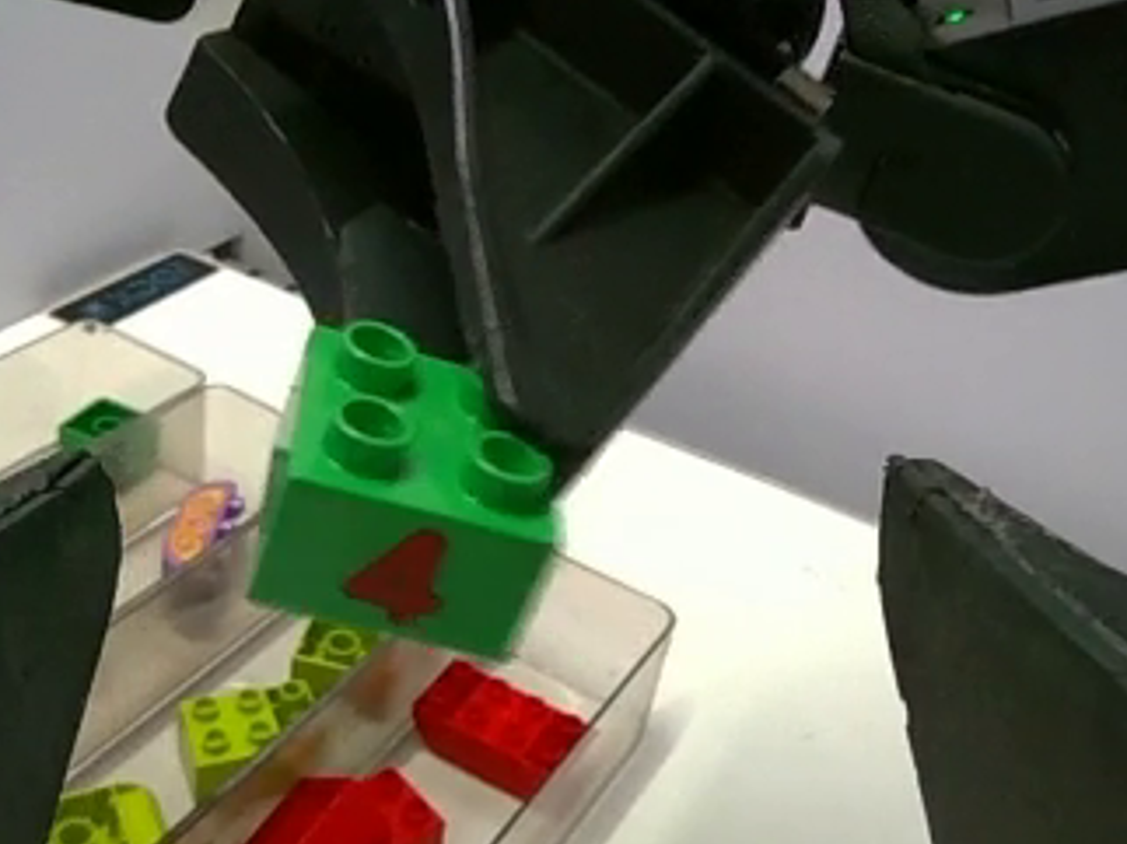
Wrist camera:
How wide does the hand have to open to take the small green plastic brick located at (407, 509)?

Roughly 32 millimetres.

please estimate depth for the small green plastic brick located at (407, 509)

The depth is 148 millimetres.

